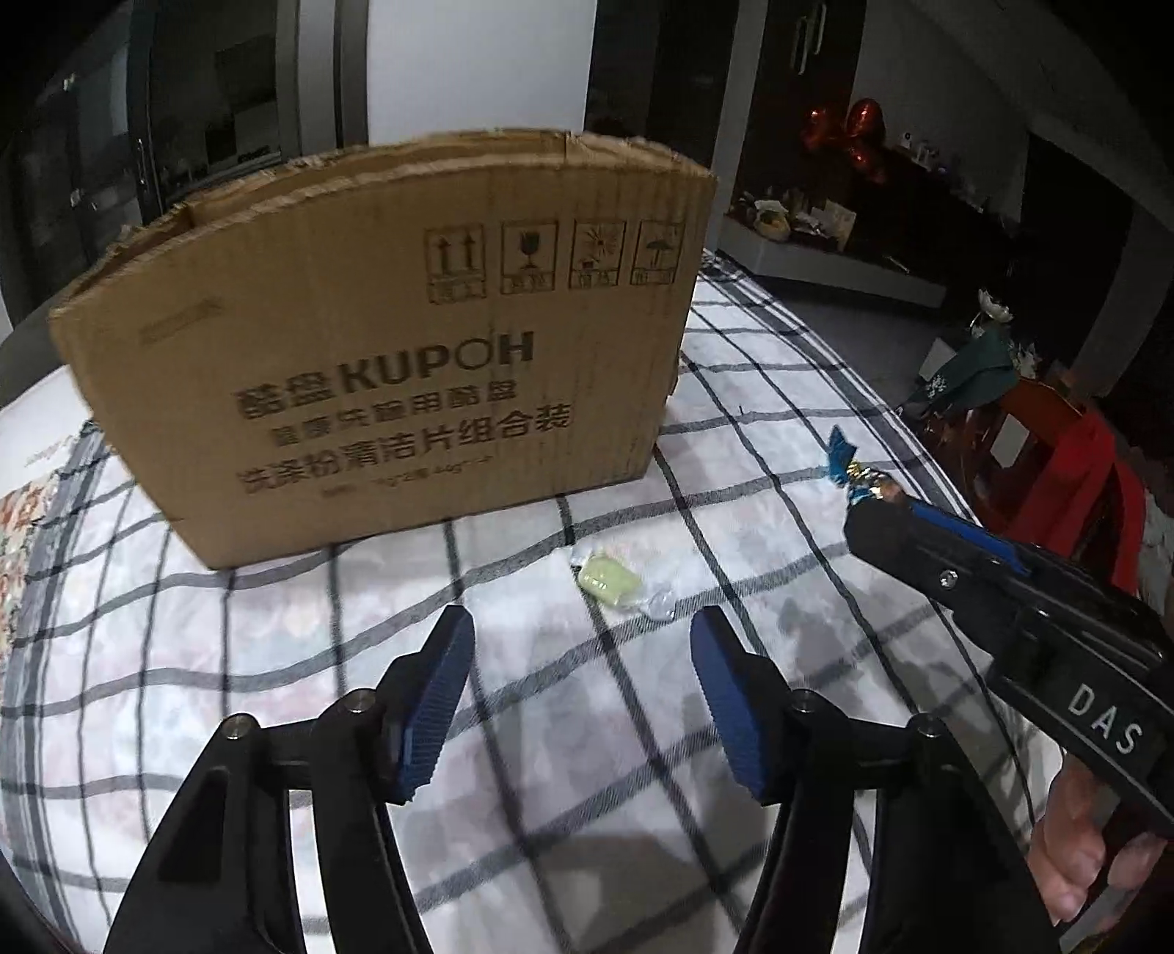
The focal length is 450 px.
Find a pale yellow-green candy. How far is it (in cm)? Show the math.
Position in the image: (605, 577)
Opposite edges: (584, 564), (629, 596)
Size in the image = √((629 − 584)² + (596 − 564)²) = 55 px
Actual size ≈ 2.3 cm
Depth = focal length × actual size / size in the image = 450 × 2.3 / 55 = 18.8 cm
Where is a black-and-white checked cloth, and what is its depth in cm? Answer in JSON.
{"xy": [580, 816], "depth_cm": 12.9}
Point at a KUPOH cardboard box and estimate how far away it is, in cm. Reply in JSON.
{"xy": [344, 346], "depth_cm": 11.7}
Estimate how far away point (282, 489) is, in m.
0.147
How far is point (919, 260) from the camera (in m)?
2.149
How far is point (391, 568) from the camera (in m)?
0.185
